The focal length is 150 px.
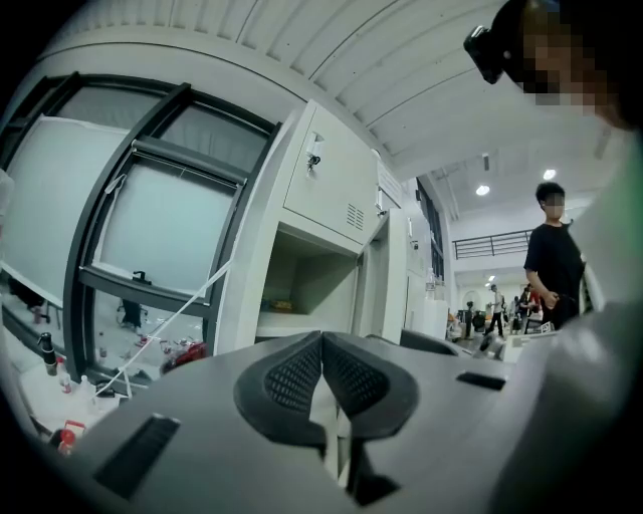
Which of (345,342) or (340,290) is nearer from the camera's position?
(345,342)

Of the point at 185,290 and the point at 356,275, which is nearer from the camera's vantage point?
the point at 356,275

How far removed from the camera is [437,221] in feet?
15.39

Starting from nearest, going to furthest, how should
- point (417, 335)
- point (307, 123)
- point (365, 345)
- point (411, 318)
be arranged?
point (365, 345)
point (417, 335)
point (307, 123)
point (411, 318)

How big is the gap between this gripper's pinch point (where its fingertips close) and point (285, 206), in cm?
24.8

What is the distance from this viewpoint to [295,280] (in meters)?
0.71

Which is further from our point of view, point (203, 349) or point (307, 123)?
point (203, 349)

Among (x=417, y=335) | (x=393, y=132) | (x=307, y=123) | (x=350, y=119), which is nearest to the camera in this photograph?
(x=417, y=335)

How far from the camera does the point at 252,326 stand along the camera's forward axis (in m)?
0.23

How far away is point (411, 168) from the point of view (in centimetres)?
136.4

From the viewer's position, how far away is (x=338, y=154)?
0.41 meters

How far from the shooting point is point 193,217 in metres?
0.75

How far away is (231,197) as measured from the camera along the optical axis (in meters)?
0.89

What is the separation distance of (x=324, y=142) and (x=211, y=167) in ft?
2.65

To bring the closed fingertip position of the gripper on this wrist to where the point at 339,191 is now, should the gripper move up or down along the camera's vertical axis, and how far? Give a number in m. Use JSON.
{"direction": "up", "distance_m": 0.232}

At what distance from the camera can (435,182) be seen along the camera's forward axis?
3.92 meters

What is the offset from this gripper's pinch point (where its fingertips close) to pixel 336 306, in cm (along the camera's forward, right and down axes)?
(35.4, 4.3, 10.3)

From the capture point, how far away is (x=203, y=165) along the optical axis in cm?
71.2

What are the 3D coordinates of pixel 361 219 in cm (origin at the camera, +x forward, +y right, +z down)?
(43.3, 12.2, -11.3)

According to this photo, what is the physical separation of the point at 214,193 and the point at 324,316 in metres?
0.99

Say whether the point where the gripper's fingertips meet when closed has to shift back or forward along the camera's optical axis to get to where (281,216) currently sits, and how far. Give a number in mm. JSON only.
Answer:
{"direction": "forward", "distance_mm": 172}

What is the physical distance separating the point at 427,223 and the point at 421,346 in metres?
1.35

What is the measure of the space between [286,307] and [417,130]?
1.97m

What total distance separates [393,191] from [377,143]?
1254 millimetres

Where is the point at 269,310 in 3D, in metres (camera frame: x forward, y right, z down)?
(0.526, -0.184, 0.197)

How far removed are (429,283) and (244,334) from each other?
3.706ft

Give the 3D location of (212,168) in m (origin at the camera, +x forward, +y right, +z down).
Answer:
(0.747, -0.665, -0.555)
